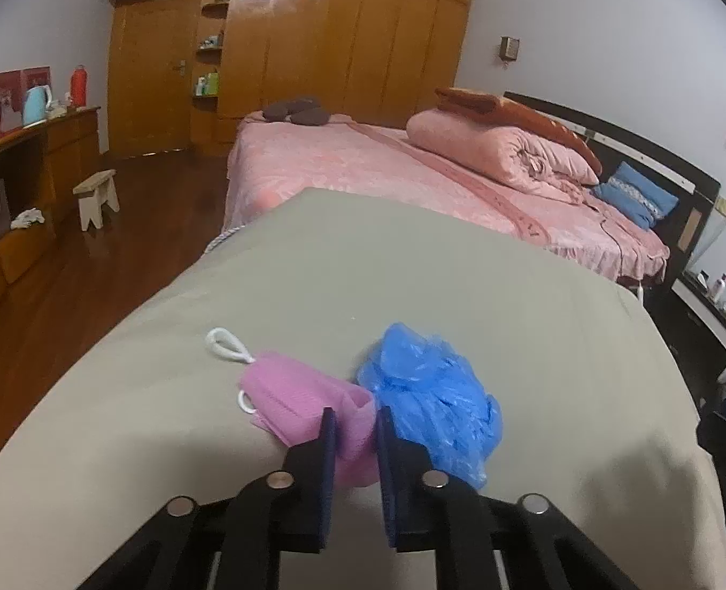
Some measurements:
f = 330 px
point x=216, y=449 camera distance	13.3 centimetres
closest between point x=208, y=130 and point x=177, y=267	point x=177, y=267
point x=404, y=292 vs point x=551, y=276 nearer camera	point x=404, y=292
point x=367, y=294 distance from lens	25.8 centimetres
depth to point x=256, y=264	26.7 centimetres
